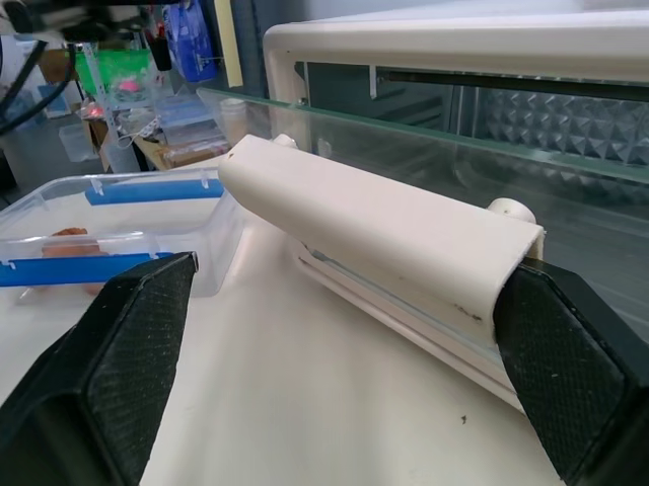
Work out how far the point at column 233, row 370 is from the camera's viewpoint. (in cm) Digits only.
26.0
How do the point at column 384, row 418 and the point at column 413, row 191 compare, which is closer to the camera?
point at column 413, row 191
Work out how far the point at column 566, row 59 is from the camera's viewpoint. (in cm) Digits only.
12.5
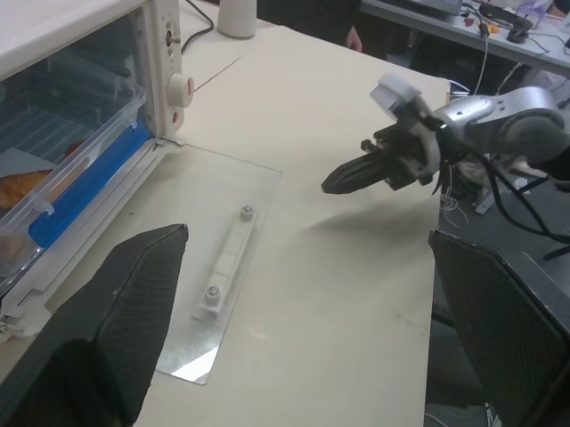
Work out how far the point at column 256, row 28 is from the camera's viewpoint. (in cm) Digits only.
68.0
How do the point at column 466, row 32 and the point at column 491, row 260 compare, which is closer to the camera?
point at column 491, row 260
Work out how far the point at column 42, row 137 is from the camera's viewpoint. (in cm) Digits only.
32.6
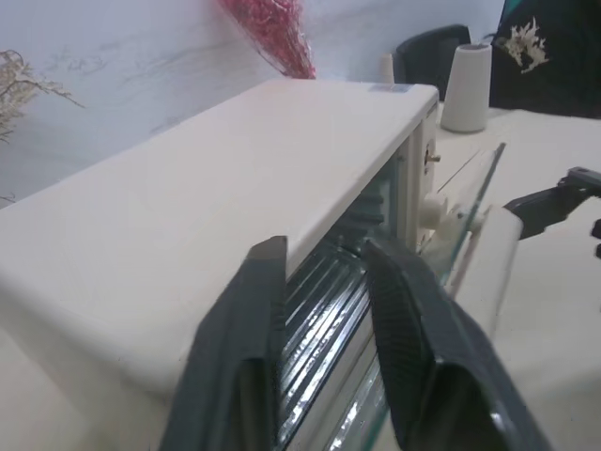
Work out how far the point at column 96, row 84 is from the camera's viewpoint. (in cm) Digits only.
45.1
How do the point at column 169, row 26 and the point at column 29, row 125 compare, which is closer to the camera?
point at column 29, row 125
Work out how far the point at column 343, row 22 is from the camera's viewpoint. (in cm) Digits only.
73.1
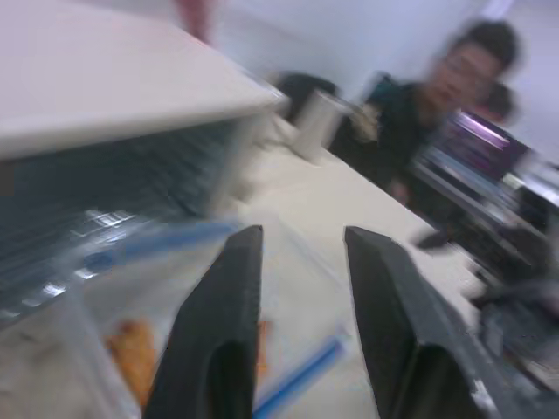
Work out how far the point at column 359, row 286 is from the camera's viewpoint. (in cm) Digits only.
8.2
How do the point at column 242, row 250 and the point at column 461, row 80 compare, which is closer to the camera?
point at column 242, row 250
Work out how far the point at column 384, row 298 is from the camera's viewpoint. (in cm) Digits only.
6.9
